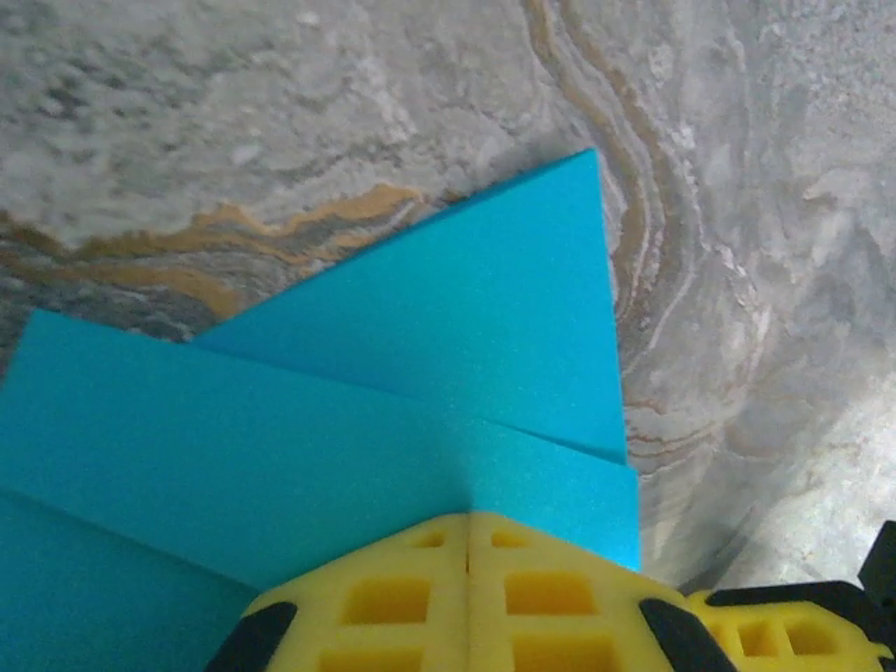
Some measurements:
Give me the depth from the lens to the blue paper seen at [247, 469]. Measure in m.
roughly 0.063 m
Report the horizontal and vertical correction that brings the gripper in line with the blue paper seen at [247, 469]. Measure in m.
left: 0.025 m, then up: 0.030 m
